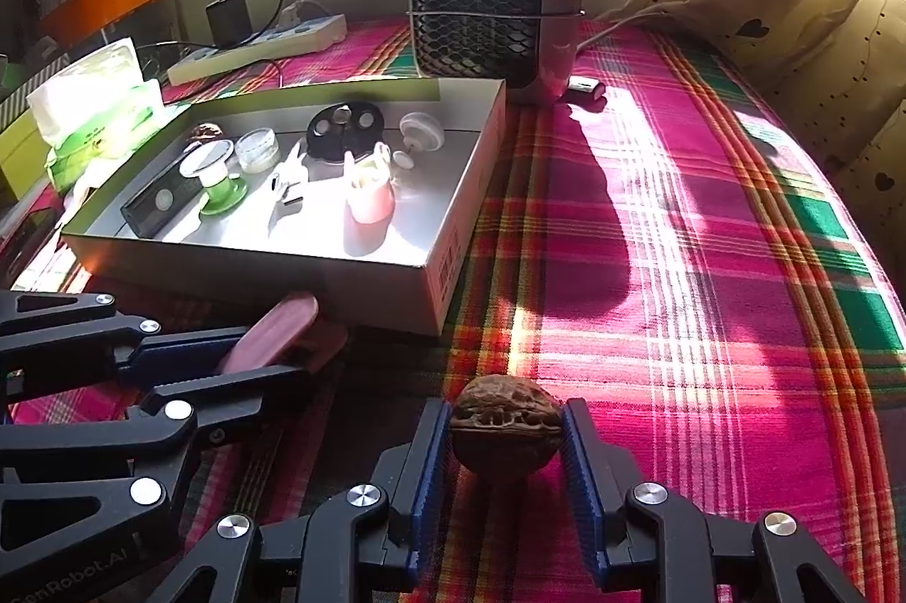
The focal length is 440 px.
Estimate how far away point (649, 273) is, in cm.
17.2
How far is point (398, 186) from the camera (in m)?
0.209
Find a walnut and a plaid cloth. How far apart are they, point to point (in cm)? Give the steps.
Walnut: pixel (505, 429), depth ~ 10.4 cm
Plaid cloth: pixel (664, 262), depth ~ 17.5 cm
Difference in the image plane ~ 8.3 cm
Depth difference = 17.5 - 10.4 = 7.1 cm
Straight-line distance = sqrt(difference in the image plane**2 + depth difference**2) = sqrt(8.3**2 + 7.1**2) = 10.9 cm
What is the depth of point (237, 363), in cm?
11.7
